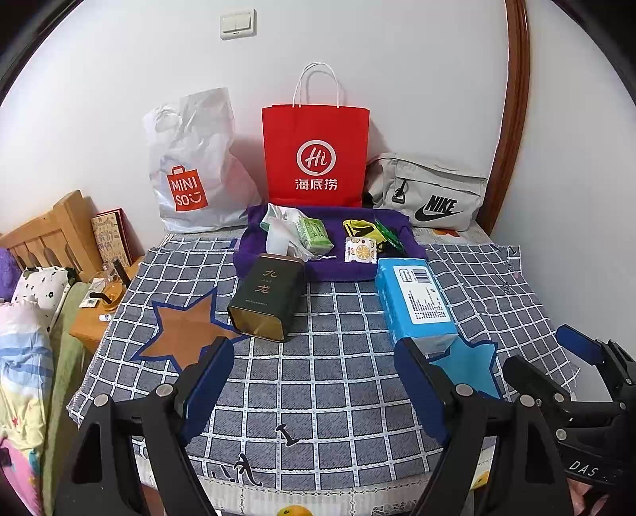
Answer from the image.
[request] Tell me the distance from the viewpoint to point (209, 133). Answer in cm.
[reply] The camera sees point (209, 133) at a depth of 37.7 cm.
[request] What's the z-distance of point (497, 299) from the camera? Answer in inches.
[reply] Relative to the camera, point (497, 299) sits at a depth of 15.6 in.
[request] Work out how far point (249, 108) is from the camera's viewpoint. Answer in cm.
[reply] Relative to the camera, point (249, 108) sits at a depth of 49.6 cm.
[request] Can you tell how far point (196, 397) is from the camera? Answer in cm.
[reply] The camera sees point (196, 397) at a depth of 7.0 cm.
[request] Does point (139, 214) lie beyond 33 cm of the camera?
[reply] Yes
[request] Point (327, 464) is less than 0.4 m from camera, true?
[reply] Yes
